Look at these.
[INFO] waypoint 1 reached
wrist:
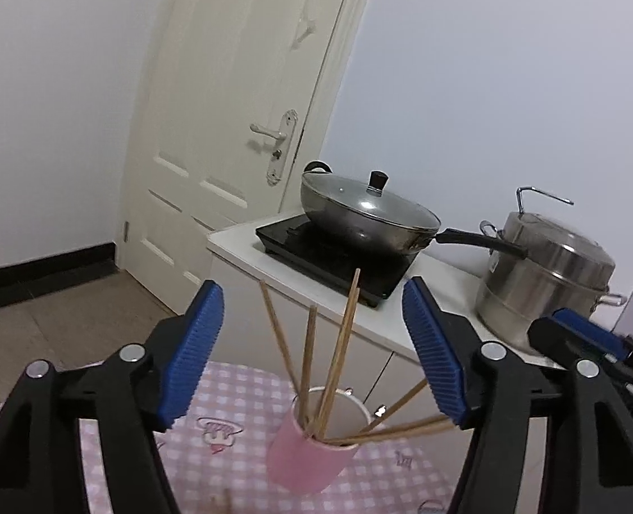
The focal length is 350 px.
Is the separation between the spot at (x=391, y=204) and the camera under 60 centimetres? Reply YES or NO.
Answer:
NO
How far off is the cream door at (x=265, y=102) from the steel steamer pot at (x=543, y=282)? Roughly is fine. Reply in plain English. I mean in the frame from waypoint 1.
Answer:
distance from the steel steamer pot at (x=543, y=282) to the cream door at (x=265, y=102) is roughly 97 centimetres
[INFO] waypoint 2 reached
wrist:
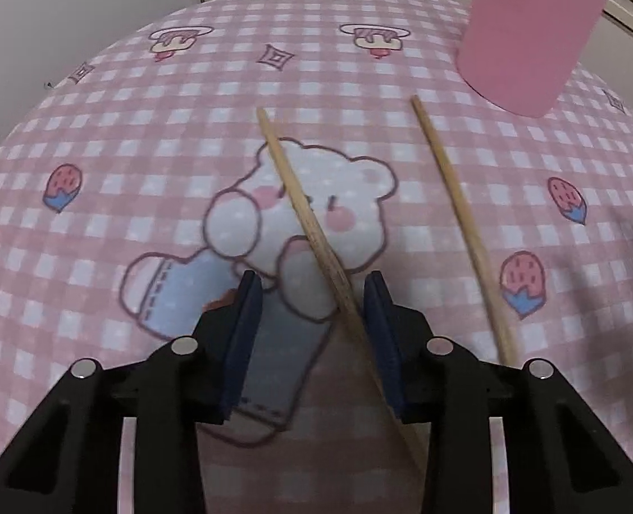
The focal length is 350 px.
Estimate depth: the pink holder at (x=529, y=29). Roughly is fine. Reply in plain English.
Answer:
The depth of the pink holder at (x=529, y=29) is 13 centimetres.
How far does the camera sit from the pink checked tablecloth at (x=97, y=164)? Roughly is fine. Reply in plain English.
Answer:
Relative to the camera, the pink checked tablecloth at (x=97, y=164) sits at a depth of 15 centimetres.
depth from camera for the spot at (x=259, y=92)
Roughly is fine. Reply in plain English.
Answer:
The camera sees the spot at (x=259, y=92) at a depth of 18 centimetres.
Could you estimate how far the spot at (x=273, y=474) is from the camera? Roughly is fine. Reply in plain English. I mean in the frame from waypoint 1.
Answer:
The distance from the camera to the spot at (x=273, y=474) comes out to 33 centimetres.
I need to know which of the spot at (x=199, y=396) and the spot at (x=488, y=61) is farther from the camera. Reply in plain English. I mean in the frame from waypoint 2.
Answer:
Out of the spot at (x=199, y=396) and the spot at (x=488, y=61), the one further from the camera is the spot at (x=488, y=61).
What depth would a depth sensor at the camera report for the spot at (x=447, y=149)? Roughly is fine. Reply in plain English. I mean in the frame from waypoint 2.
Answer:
Seen from the camera, the spot at (x=447, y=149) lies at a depth of 17 centimetres.
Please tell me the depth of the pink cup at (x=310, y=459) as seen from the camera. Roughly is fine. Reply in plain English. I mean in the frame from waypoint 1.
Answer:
Looking through the camera, the pink cup at (x=310, y=459) is about 29 centimetres away.
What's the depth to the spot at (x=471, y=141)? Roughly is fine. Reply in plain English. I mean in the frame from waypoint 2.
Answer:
Measured from the camera, the spot at (x=471, y=141) is 17 centimetres away.
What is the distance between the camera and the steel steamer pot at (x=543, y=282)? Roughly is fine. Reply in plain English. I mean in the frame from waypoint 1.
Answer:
Seen from the camera, the steel steamer pot at (x=543, y=282) lies at a depth of 54 centimetres.
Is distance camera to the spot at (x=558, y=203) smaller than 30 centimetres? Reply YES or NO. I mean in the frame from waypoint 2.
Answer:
YES
